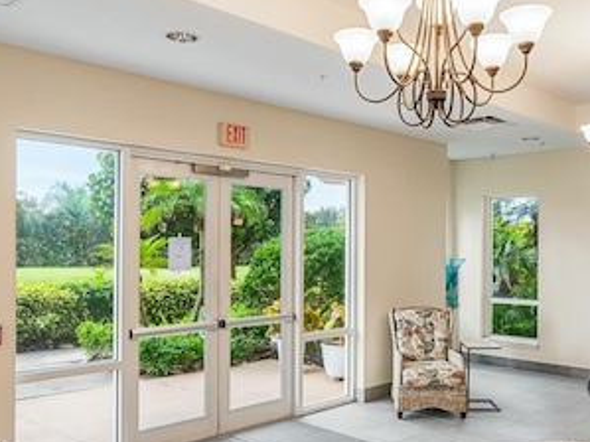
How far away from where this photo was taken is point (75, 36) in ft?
11.9

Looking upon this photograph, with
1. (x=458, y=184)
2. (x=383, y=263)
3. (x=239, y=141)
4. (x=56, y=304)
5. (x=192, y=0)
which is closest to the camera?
(x=192, y=0)

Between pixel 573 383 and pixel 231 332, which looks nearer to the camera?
pixel 231 332

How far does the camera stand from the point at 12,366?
151 inches

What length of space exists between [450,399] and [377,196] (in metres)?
2.09

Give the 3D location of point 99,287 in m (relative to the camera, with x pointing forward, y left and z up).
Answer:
(4.37, 1.36, -0.47)

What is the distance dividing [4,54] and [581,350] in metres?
6.36

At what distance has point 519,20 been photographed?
229 centimetres

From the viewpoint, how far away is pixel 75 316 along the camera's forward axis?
4238 mm

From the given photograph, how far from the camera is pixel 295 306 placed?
545cm

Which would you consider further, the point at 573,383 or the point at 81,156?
the point at 573,383

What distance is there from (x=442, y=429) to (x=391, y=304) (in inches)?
60.0

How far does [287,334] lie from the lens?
5.45 meters

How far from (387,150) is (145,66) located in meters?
2.85

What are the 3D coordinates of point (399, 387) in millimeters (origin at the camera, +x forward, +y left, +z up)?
(5396, -958, -1515)

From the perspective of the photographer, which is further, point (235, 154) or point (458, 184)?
point (458, 184)

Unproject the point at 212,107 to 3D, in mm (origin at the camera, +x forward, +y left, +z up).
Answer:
(4817, 626, 872)

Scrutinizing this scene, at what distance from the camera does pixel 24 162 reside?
13.3 ft

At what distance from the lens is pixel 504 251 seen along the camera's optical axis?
777 cm

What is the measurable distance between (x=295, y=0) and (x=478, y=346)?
388cm

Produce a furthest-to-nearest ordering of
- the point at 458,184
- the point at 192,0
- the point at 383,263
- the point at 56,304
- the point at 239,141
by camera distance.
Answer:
the point at 458,184 > the point at 383,263 > the point at 239,141 > the point at 56,304 > the point at 192,0

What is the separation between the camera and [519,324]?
7508 millimetres

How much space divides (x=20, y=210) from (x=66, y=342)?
920 mm
